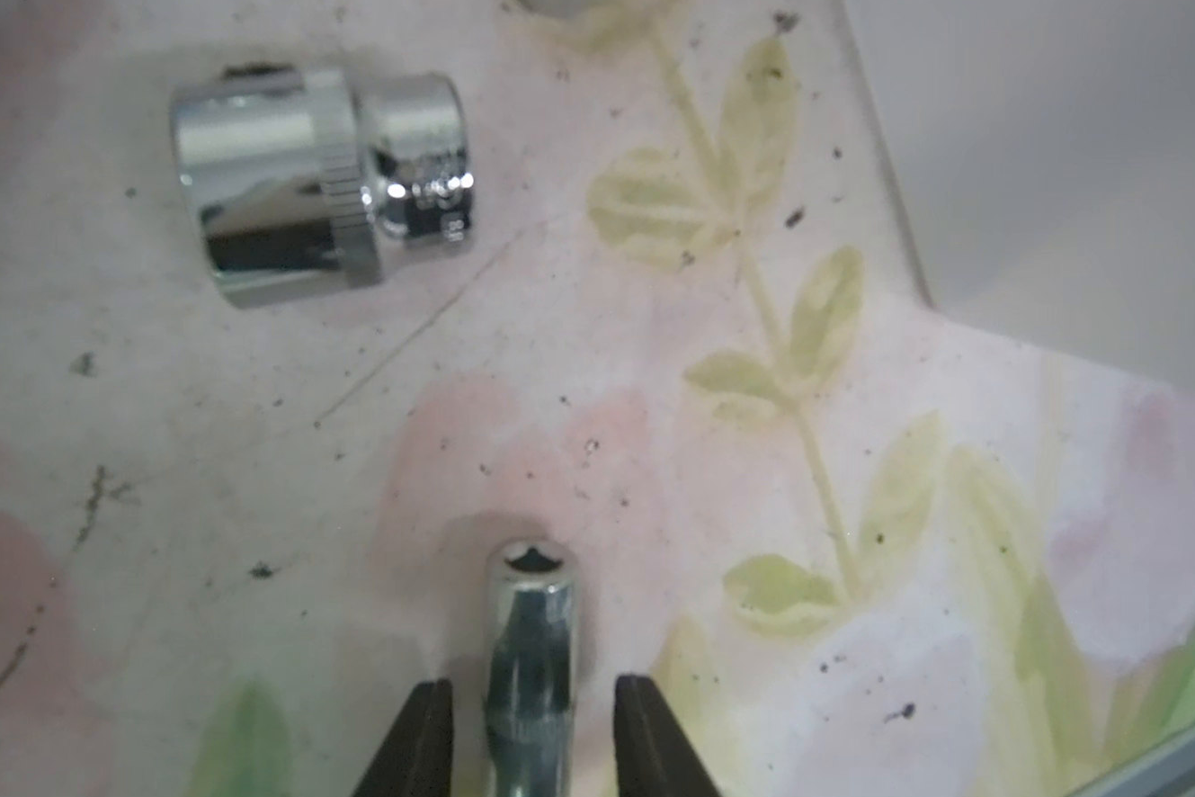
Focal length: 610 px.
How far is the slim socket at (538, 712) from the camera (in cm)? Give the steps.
True size ≈ 1.4 cm
Edges: (483, 711), (574, 714)
Size in the image = √((574 - 483)² + (714 - 711)²) = 91 px
Depth = focal length · true size / size in the image = 610 · 1.4 / 91 = 9.4 cm
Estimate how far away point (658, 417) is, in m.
0.103
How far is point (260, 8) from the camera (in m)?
0.079
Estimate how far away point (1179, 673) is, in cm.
15.1
